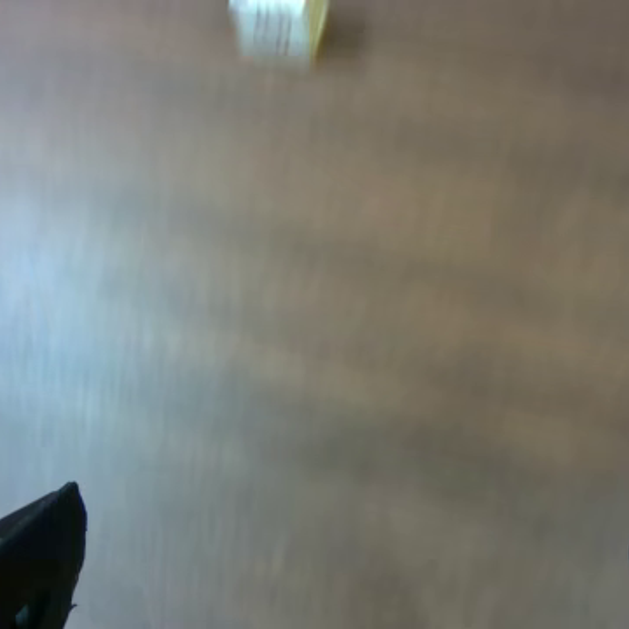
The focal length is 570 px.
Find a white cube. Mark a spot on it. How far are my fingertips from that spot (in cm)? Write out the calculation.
Where the fingertips would meet: pixel (358, 521), depth ≈ 9.5 cm
White cube: pixel (278, 25), depth ≈ 22.9 cm
Ahead = object depth − fingertip depth = 22.9 − 9.5 = 13.4 cm
Right of the fingertips ≈ -3.3 cm
Down from the fingertips ≈ -15.2 cm
Straight-line distance = √(ahead² + right² + down²) = √(13.4² + (-3.3)² + (-15.2)²) = 20.5 cm
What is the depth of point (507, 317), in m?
0.190
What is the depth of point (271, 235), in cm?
20.7
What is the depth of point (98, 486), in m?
0.176
